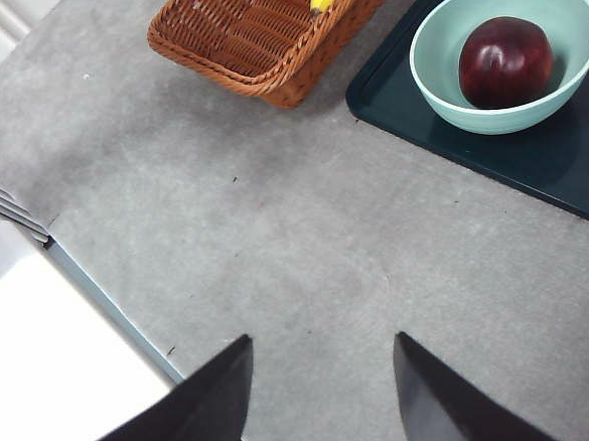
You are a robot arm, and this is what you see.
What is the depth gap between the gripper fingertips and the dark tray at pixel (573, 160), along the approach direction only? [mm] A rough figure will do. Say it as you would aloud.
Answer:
two hundred ten millimetres
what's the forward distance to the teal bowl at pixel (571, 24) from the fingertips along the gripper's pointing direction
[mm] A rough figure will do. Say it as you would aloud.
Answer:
two hundred thirty-seven millimetres
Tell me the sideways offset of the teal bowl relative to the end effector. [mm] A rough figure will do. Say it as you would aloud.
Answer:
right: one hundred seventy millimetres
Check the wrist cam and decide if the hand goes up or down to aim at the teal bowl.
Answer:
up
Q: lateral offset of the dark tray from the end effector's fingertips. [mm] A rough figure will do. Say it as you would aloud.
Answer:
right: one hundred seventy-four millimetres
